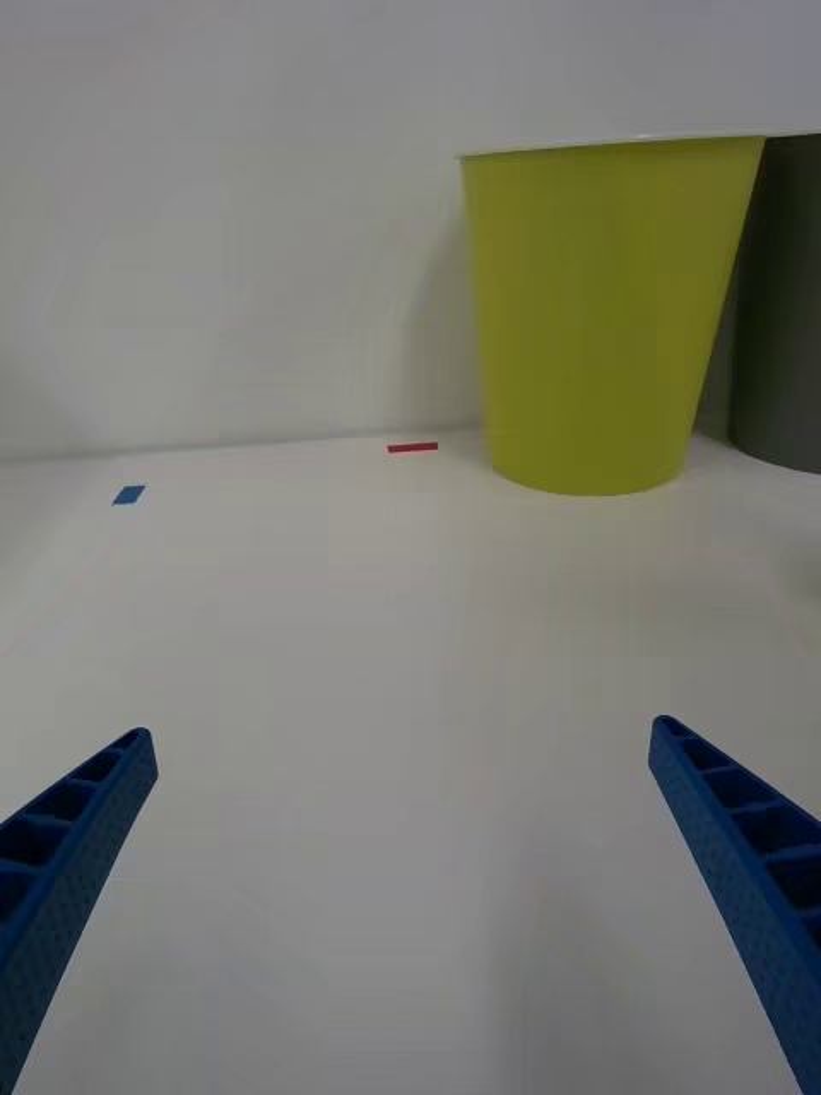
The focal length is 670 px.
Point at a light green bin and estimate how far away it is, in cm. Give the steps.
Position in the image: (602, 317)
Edge pixels: (611, 143), (639, 491)
Apparent span = √((639 − 611)² + (491 − 143)²) = 349 px
Actual span ≈ 23.5 cm
Distance from the camera = focal length × actual span ÷ apparent span = 670 × 23.5 ÷ 349 = 45.1 cm
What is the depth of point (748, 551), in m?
0.42
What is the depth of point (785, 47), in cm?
51.6
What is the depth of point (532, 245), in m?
0.43
